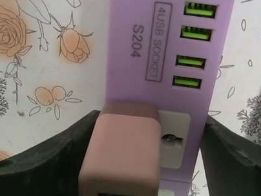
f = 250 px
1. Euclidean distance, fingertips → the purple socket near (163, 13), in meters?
It measures 0.068 meters.
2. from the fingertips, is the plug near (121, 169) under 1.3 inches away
No
